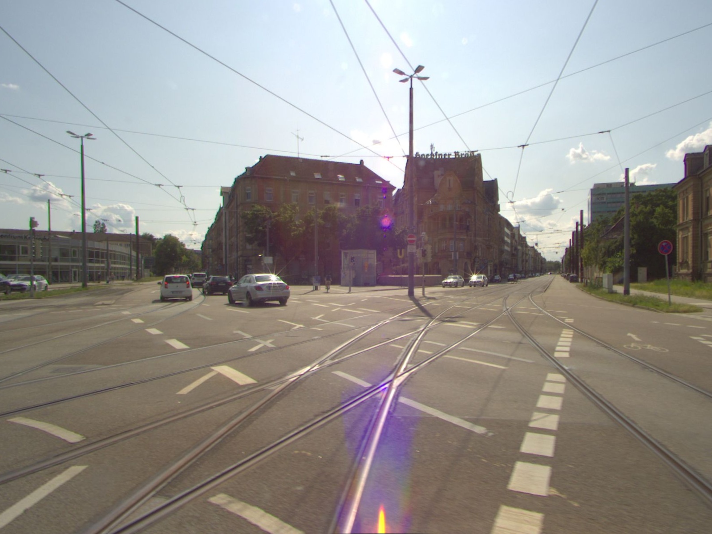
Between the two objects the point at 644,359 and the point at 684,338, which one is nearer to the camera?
the point at 644,359

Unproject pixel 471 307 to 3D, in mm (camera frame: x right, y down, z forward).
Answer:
(5130, 1707, 18984)

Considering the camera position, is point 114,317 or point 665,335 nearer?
point 665,335

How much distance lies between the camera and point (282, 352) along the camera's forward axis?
27.0ft

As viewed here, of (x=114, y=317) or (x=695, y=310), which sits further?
(x=695, y=310)

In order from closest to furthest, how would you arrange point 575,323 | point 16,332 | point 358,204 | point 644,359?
point 644,359 → point 16,332 → point 575,323 → point 358,204

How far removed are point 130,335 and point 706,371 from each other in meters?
11.6

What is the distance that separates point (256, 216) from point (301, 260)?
1187 cm

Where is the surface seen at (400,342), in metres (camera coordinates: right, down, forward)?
(0.98, 1.58, 9.42)

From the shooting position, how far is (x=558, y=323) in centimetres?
1266

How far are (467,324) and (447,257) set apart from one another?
217 feet

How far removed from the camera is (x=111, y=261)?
7885 cm

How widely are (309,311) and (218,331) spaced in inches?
227

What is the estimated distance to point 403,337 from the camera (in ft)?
34.3

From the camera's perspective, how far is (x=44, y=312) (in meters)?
17.3

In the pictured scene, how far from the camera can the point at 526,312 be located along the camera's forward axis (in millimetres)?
16324

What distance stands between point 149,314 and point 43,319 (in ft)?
10.3

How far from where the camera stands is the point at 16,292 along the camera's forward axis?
99.3 feet

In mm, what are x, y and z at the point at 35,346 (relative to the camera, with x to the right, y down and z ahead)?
(-6531, 1567, 9278)

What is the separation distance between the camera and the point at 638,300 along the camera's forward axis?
20.9m

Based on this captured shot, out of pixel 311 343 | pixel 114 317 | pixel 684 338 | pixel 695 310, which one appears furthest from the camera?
pixel 695 310

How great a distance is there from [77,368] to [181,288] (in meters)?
18.8

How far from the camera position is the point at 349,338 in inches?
394
